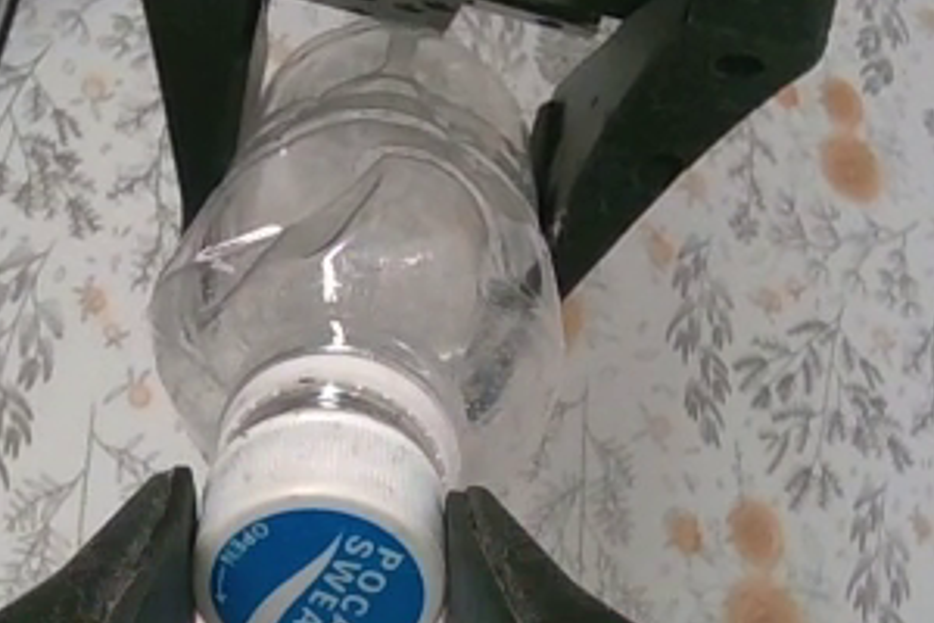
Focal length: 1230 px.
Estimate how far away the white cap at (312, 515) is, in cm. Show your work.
Physical size ≈ 2.6 cm
Edges: (204, 508), (440, 525)
Size in the image = √((440 − 204)² + (525 − 508)²) = 237 px
Depth = focal length × physical size ÷ size in the image = 1230 × 2.6 ÷ 237 = 13.5 cm
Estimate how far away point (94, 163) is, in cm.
50.8
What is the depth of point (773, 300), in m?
0.604
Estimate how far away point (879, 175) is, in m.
0.658
